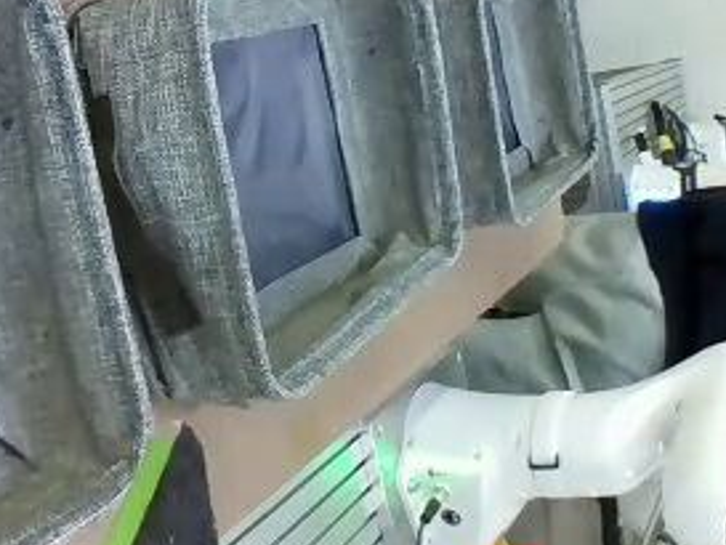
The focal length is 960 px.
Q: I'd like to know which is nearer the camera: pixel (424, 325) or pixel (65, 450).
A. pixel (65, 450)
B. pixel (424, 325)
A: A
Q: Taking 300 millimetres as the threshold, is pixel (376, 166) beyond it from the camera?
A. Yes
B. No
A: A
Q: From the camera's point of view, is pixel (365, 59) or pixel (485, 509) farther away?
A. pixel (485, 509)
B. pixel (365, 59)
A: A
